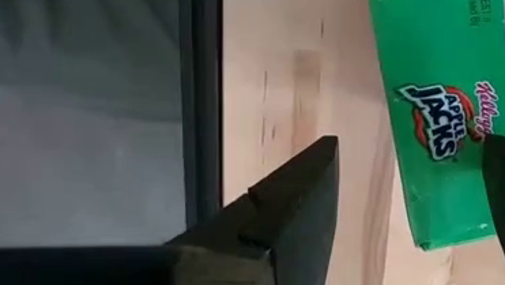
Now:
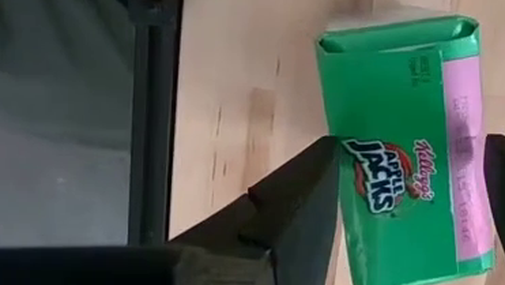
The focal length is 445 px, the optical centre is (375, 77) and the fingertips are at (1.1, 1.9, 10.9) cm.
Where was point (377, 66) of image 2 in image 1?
[435, 6]
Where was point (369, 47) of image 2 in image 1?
out of view
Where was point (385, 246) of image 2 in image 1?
[447, 193]
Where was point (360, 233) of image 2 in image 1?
[421, 183]
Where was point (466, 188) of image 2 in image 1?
out of view
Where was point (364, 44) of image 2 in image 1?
out of view
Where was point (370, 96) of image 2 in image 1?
[427, 42]
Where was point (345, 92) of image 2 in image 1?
[401, 35]
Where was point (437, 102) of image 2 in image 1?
[500, 42]
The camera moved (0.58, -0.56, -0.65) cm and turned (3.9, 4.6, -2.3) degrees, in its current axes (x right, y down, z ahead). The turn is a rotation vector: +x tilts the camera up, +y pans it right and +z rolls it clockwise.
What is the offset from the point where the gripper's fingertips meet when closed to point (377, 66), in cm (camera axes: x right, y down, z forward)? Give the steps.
Match in image 1: (435, 6)
Lens distortion: small
With the camera's turn undone = (435, 6) rotated by (-3.9, -4.6, 2.3) degrees = (401, 39)
Shift in y = 39 − 66 = -27 px
Pixels from centre = 39 − 77 = -38 px
Depth = (focal length × move down − pixels from centre × move ahead) ÷ shift = (445 × (-0.56) − (-38) × (-0.65)) ÷ (-27) = (-249.2 − 24.7) ÷ (-27) = -273.9 ÷ (-27) = 10.1 cm
Right of the camera = (x − centre x) × depth ÷ focal length = (377 − 375) × 10.1 ÷ 445 = 0.0 cm
Down from the camera = (y − centre y) × depth ÷ focal length = (66 − 77) × 10.1 ÷ 445 = -0.2 cm
From the fingertips = (right, down, depth) − fingertips = (0.0, -0.2, 10.1) − (1.1, 1.9, 10.9) = (-1.1, -2.1, -0.8) cm
Would closing now pinch that exact spot? no
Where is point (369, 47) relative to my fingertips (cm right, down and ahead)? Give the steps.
Match in image 1: out of view, so can't triangulate
Depth ≈ 10.6 cm
Right of the camera = (x − centre x) × depth ÷ focal length = (369 − 375) × 10.6 ÷ 445 = -0.1 cm
Down from the camera = (y − centre y) × depth ÷ focal length = (47 − 77) × 10.6 ÷ 445 = -0.7 cm
From the fingertips = (right, down, depth) − fingertips = (-0.1, -0.7, 10.6) − (1.1, 1.9, 10.9) = (-1.2, -2.6, -0.3) cm
Would closing now pinch that exact spot? no
